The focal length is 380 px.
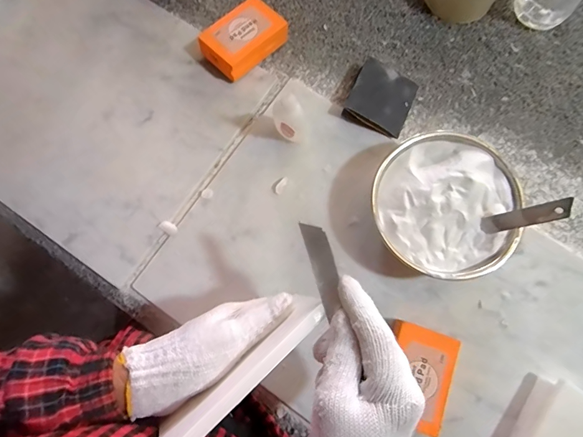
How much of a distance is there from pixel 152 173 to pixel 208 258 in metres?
0.121

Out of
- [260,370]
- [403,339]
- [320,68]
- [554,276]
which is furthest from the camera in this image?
[320,68]

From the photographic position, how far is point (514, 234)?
368mm

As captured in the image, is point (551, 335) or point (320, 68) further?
point (320, 68)

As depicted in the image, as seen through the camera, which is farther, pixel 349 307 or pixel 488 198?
pixel 488 198

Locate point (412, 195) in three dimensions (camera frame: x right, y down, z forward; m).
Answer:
(0.119, -0.023, 0.373)

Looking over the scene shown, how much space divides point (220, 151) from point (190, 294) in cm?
16.5

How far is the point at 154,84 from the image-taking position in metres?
0.458

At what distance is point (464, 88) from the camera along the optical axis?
1.534 feet

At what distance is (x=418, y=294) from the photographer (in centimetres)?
40.5

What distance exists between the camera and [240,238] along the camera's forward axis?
42.2 centimetres

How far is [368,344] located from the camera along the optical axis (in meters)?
0.251

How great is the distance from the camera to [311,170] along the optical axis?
433 mm

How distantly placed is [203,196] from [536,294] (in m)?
0.379

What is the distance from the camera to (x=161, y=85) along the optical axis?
458 millimetres

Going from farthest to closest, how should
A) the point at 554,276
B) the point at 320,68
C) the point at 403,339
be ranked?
the point at 320,68 > the point at 554,276 > the point at 403,339

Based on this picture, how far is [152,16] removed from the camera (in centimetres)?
48.3

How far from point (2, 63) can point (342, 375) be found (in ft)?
1.780

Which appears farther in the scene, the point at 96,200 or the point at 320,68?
the point at 320,68

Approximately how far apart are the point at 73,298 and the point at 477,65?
4.161 ft

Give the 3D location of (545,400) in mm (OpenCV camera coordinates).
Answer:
(243, 174, 362)

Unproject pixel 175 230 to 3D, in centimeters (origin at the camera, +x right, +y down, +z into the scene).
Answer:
(-12.9, 1.4, 42.2)

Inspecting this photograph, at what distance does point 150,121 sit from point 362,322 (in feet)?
1.140
